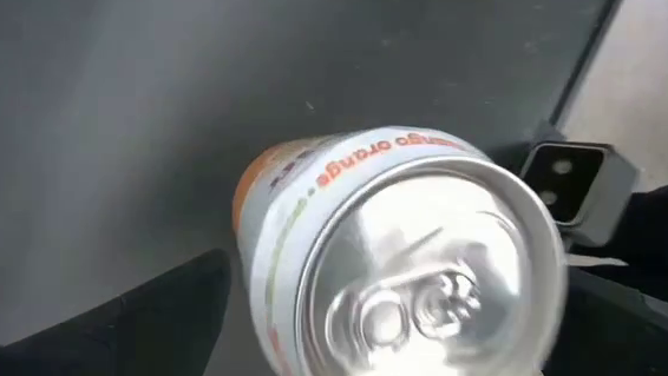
How far into the scene is the point at column 447, row 72, counting from the camera? 20.1 cm
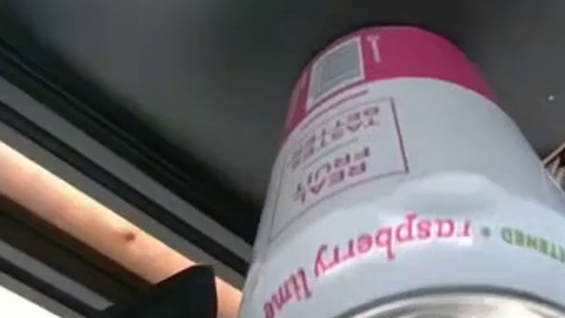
How far into the scene is the point at column 372, row 163, counting from the camera? 9.3 cm
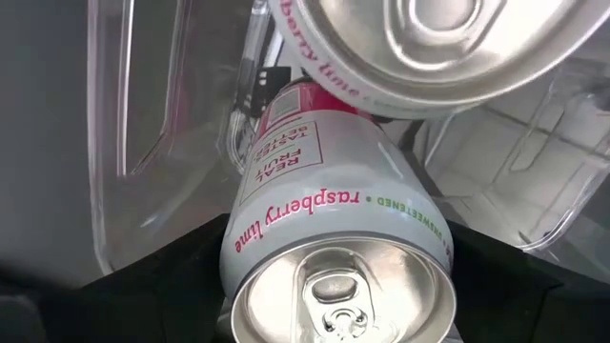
How far into the scene is the point at column 96, row 160, counting from the camera? 18.9 cm
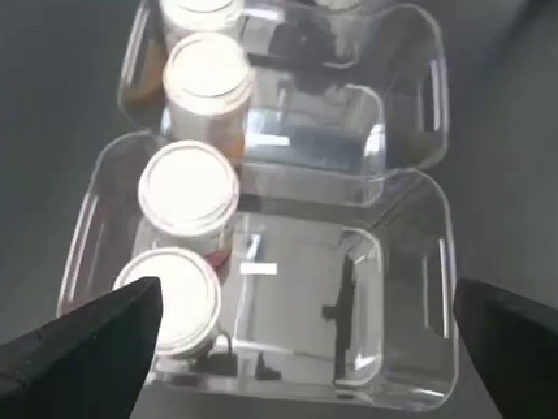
How far into the scene is the point at column 518, row 168, counting from the camera? 47.2 cm
